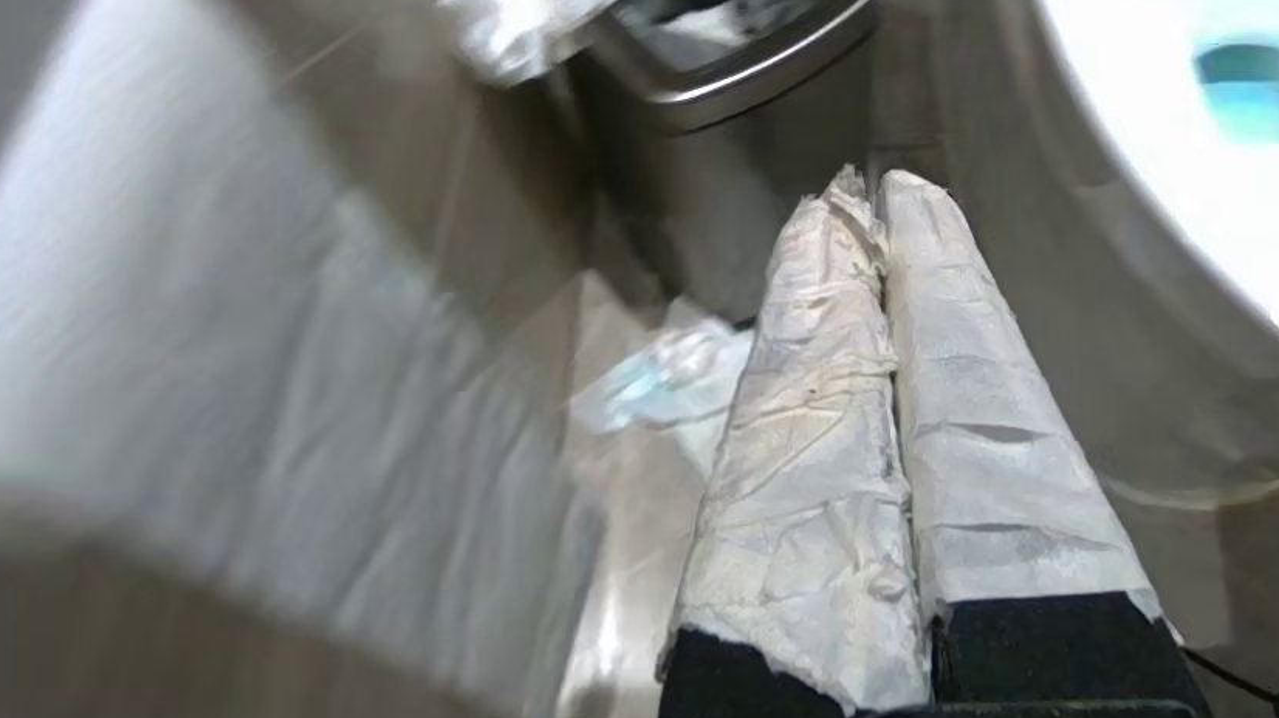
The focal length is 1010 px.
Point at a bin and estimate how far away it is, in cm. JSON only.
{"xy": [720, 64], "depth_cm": 60.9}
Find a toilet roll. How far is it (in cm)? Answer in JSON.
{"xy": [123, 330], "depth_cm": 18.3}
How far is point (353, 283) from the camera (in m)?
0.263
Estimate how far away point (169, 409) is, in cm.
19.3
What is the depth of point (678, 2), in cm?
78.4
